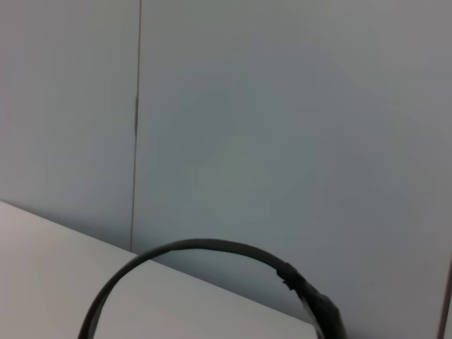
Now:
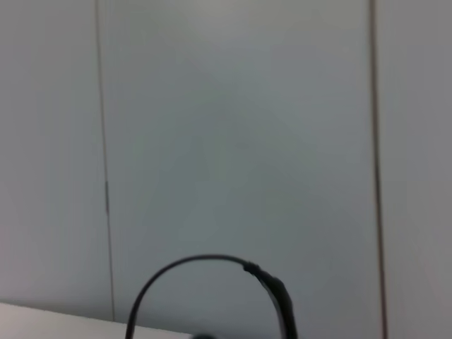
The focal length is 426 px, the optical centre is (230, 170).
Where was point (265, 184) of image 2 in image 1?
[322, 130]
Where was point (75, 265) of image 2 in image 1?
[95, 184]
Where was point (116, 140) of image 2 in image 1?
[153, 51]
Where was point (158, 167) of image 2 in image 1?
[197, 90]
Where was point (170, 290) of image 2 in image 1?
[193, 230]
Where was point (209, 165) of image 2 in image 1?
[257, 96]
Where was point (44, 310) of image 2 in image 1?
[59, 224]
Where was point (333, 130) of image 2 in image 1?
[427, 74]
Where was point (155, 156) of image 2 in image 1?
[196, 76]
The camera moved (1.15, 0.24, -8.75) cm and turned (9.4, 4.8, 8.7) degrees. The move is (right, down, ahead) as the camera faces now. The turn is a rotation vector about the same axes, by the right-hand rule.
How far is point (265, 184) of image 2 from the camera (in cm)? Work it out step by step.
Same point in image 1: (322, 130)
Lens distortion: small
Without the rotation = (322, 130) rotated by (-9.4, -4.8, -8.7) degrees = (283, 189)
Parallax in x = 283 - 265 = 18 px
Pixels from centre = 283 - 230 = 53 px
Depth = (focal length × move right - pixels from centre × move ahead) / parallax = (426 × 1.15 - 53 × (-8.75)) / 18 = (489.9 - (-463.75)) / 18 = 953.65 / 18 = 53.0 cm
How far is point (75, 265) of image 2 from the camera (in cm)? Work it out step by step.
Same point in image 1: (95, 184)
Lens distortion: small
Without the rotation = (95, 184) rotated by (-9.4, -4.8, -8.7) degrees = (60, 281)
Parallax in y = 281 - 265 = 16 px
Pixels from centre = 281 - 170 = 111 px
Depth = (focal length × move down - pixels from centre × move ahead) / parallax = (426 × 0.24 - 111 × (-8.75)) / 16 = (102.24 - (-971.25)) / 16 = 1073.49 / 16 = 67.1 cm
